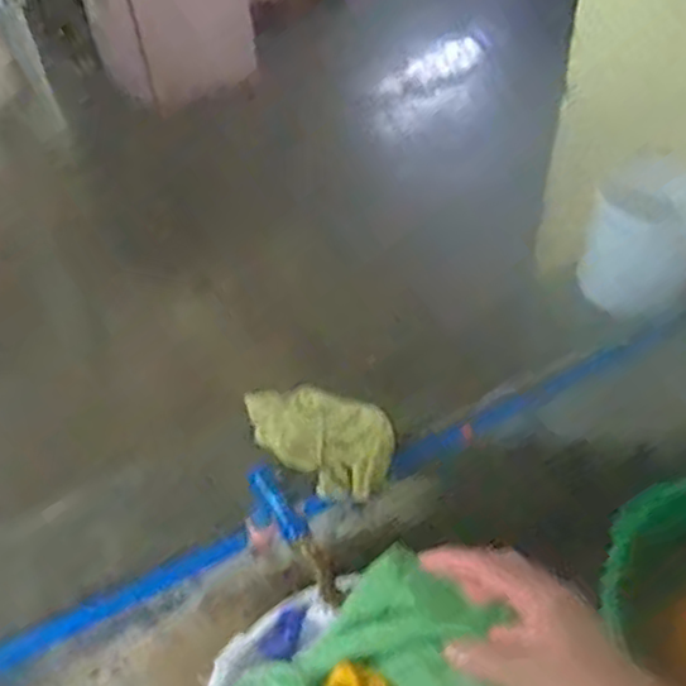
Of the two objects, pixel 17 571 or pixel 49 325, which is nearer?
pixel 17 571

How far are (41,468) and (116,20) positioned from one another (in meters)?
1.419

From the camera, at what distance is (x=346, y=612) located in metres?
0.970

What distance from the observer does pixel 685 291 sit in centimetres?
117.9

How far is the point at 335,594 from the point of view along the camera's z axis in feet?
2.847

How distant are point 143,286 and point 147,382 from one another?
0.316m

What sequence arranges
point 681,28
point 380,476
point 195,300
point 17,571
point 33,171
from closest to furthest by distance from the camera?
1. point 17,571
2. point 380,476
3. point 681,28
4. point 33,171
5. point 195,300

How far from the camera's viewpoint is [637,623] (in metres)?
1.220

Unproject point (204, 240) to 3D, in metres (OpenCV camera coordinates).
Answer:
(-0.469, -0.335, 2.903)

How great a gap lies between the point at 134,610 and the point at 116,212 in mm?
2035

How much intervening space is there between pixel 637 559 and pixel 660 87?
66.2 cm

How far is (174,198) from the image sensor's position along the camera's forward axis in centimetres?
287.7

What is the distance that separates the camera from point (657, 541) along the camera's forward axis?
120.3cm

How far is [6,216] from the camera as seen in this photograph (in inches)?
102.90

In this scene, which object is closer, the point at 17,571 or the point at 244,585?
the point at 17,571

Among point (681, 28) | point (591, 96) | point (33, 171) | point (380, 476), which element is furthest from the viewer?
point (33, 171)

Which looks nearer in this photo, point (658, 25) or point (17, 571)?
point (17, 571)

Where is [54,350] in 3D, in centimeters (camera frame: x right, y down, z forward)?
(-92.5, 3.0, 271.6)

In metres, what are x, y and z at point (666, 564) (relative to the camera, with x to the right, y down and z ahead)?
(0.462, 0.318, 1.204)

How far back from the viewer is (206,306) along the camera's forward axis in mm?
2892

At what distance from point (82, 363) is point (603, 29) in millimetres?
1981

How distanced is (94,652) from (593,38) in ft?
3.642

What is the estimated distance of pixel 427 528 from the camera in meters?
1.179
